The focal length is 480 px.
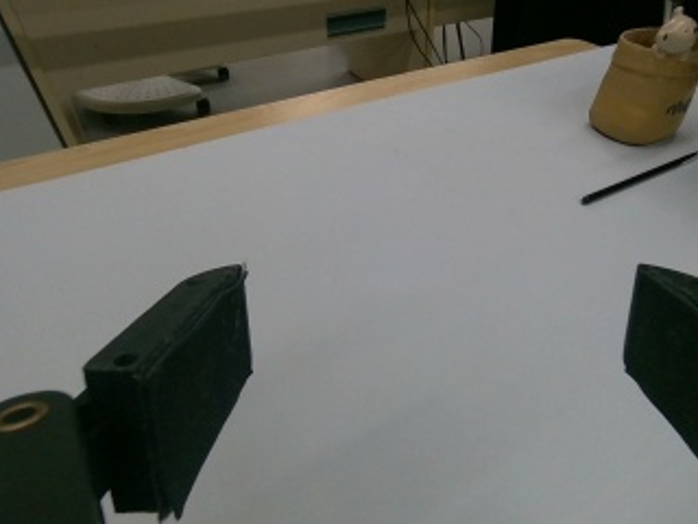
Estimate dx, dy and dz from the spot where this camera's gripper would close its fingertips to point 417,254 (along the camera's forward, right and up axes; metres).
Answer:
(0.189, 0.025, 0.012)

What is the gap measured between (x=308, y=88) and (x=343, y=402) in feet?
6.541

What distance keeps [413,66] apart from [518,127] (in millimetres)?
1438

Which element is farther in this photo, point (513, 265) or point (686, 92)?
point (686, 92)

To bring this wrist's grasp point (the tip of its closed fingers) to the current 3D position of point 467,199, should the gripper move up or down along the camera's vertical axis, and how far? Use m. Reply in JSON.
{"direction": "up", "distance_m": 0.053}

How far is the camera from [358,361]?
0.241 m

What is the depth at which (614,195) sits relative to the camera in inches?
13.35

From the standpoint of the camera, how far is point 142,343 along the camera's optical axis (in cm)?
7.0

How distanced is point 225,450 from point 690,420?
0.181 meters

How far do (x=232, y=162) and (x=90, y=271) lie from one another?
143 mm

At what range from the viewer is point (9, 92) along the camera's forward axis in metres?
1.214

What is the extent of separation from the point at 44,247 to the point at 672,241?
413 millimetres

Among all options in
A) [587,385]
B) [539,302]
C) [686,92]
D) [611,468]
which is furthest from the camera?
[686,92]

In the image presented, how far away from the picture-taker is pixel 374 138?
1.374 feet

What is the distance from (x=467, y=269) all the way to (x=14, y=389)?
244 mm

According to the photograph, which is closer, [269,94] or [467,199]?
[467,199]

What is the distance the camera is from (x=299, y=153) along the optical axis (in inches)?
15.88

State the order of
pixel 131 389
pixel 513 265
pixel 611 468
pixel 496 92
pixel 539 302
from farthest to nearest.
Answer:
pixel 496 92 → pixel 513 265 → pixel 539 302 → pixel 611 468 → pixel 131 389

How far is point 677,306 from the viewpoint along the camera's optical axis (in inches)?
3.20

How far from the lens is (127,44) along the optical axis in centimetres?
128.2

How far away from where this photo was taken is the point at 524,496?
7.31 inches

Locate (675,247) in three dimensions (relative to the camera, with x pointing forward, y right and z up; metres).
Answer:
(0.293, 0.215, 0.009)

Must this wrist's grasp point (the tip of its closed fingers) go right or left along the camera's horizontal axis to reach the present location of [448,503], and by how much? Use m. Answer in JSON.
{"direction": "right", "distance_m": 0.020}

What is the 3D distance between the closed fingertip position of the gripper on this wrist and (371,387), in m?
0.128

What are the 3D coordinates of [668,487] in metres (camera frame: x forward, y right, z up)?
(0.183, 0.131, -0.093)

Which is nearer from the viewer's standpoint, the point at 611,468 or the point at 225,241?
the point at 611,468

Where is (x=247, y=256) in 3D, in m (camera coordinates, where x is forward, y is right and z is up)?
(0.306, -0.063, 0.003)
